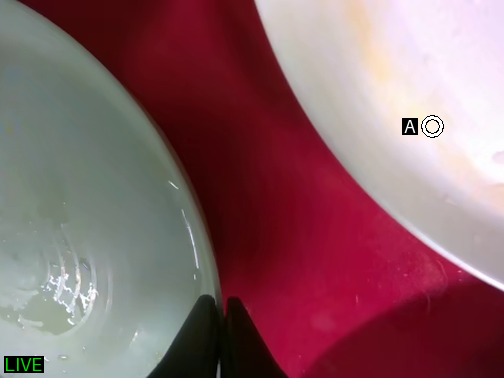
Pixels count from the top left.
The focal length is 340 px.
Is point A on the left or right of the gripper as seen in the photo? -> right
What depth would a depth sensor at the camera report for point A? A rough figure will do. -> approximately 77 mm
